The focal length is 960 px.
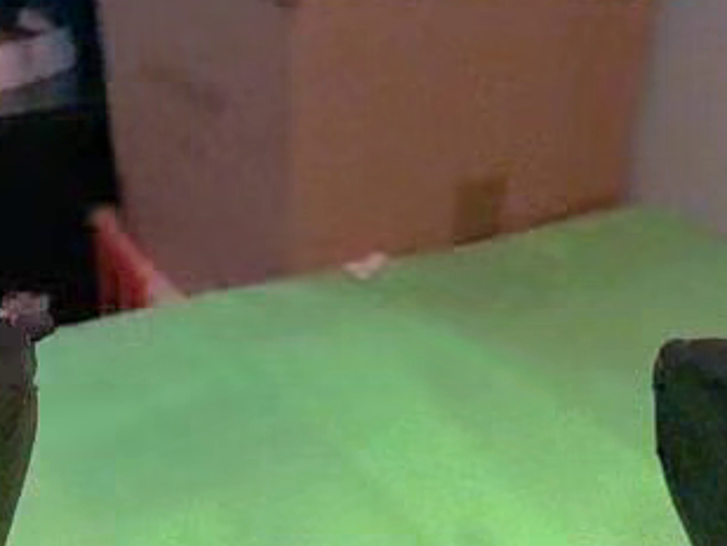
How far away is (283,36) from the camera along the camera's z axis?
0.582 meters

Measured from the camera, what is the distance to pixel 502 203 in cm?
73.6

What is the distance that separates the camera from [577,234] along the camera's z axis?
0.750m

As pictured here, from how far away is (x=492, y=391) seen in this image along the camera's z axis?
534mm

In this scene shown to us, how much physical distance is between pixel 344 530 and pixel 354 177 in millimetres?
286

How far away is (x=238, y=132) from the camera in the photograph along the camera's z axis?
66.6 centimetres

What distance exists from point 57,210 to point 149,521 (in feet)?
1.921

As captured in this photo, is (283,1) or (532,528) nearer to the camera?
(532,528)

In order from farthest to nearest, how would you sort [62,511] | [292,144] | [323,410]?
[292,144] → [323,410] → [62,511]

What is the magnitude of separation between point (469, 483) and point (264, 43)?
1.009 ft

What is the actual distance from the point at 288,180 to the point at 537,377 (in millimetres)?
202

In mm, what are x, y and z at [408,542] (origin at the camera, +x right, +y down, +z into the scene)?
(19, 118, 418)

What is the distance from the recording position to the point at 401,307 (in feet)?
2.035

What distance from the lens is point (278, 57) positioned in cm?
59.3

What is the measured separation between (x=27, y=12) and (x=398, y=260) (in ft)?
2.217

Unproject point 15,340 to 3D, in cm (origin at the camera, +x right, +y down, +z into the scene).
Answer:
(-3.5, 0.7, 9.2)

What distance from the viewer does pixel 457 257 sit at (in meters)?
0.699

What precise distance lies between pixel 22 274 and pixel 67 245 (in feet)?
0.175

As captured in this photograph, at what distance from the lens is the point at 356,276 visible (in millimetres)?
659

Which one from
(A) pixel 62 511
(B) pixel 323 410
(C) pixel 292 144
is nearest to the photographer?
(A) pixel 62 511

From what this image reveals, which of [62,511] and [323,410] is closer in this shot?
[62,511]

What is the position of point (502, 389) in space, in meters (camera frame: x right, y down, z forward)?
(0.077, 0.065, 0.537)

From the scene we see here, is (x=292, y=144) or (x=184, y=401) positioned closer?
(x=184, y=401)
